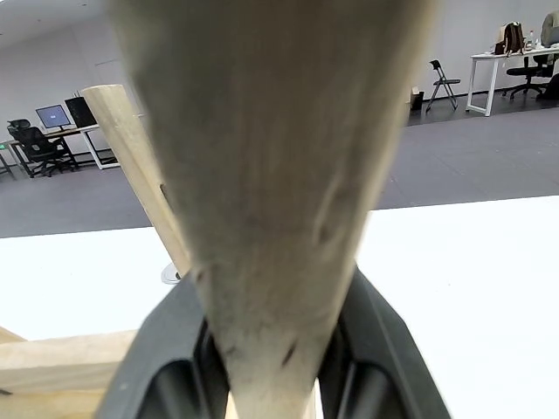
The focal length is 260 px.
Of point (500, 368) and point (395, 269), the shallower in depth is point (500, 368).
Looking through the camera, point (279, 391) is about 6.9 centimetres away.
Measured point to point, point (395, 269) and point (279, 391) are 28.5 centimetres apart.
Point (477, 308) lies at roughly 25.5 centimetres from the camera.
Measured in 3D, the distance from point (527, 276) to point (477, 308) is 7.4 centimetres.
